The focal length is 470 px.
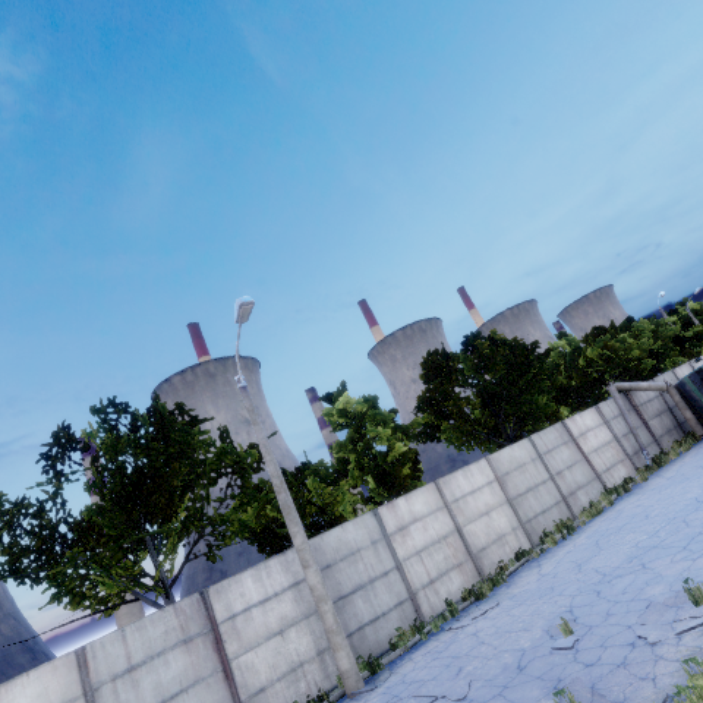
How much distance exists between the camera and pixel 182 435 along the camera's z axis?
16735 millimetres

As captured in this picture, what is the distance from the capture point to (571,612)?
34.4ft

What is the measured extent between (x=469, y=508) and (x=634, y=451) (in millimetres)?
11510

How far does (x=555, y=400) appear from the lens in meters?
28.6

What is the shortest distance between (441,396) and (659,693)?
17417 millimetres

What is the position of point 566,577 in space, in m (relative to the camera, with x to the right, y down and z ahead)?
(5.91, 6.30, 12.96)

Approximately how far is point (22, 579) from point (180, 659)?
8.32 meters

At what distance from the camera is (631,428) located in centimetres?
2370

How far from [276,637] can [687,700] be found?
9864mm

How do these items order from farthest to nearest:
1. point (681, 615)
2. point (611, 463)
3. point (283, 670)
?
point (611, 463) > point (283, 670) > point (681, 615)

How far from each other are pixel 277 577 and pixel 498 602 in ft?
20.7

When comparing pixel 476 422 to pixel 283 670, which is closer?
pixel 283 670

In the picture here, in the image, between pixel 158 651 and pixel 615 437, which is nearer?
pixel 158 651

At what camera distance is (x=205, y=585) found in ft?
262

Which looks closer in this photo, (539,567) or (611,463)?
(539,567)

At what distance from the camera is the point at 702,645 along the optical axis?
23.4 ft

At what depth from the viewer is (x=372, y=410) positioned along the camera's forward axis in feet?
67.2

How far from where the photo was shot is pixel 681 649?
7.25 meters

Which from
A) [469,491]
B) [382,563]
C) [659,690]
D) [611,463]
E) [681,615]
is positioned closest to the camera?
[659,690]

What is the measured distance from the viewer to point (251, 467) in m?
16.2

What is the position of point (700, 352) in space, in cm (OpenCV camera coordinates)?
(2752, 22, 3703)

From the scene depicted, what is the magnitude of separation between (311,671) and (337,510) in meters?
7.02

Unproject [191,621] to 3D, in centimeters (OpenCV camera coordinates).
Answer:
(-409, 694, 1194)
